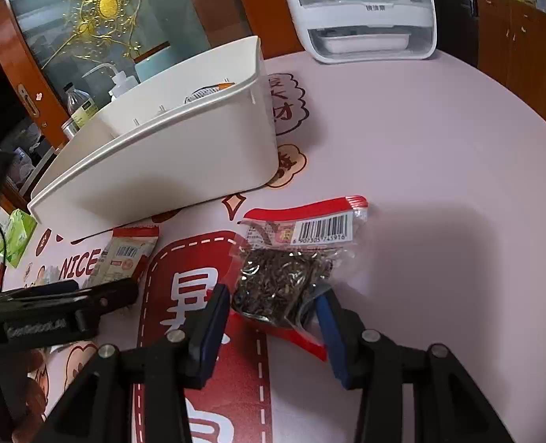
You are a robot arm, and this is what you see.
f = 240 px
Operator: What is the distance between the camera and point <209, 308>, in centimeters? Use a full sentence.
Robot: In this image, the depth of point <209, 308> is roughly 9.5 cm.
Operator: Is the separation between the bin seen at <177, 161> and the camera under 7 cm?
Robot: Nope
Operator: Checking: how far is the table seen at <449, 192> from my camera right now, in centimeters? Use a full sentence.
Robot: Along the camera's viewing axis, the table seen at <449, 192> is 14.1 cm out.
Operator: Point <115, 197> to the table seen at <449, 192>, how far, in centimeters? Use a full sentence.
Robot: The real-world distance between point <115, 197> and the table seen at <449, 192> is approximately 27.0 cm.
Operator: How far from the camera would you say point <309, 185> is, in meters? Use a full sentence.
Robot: From where the picture was taken, point <309, 185> is about 0.180 m away.
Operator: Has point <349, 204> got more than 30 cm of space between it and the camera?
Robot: Nope
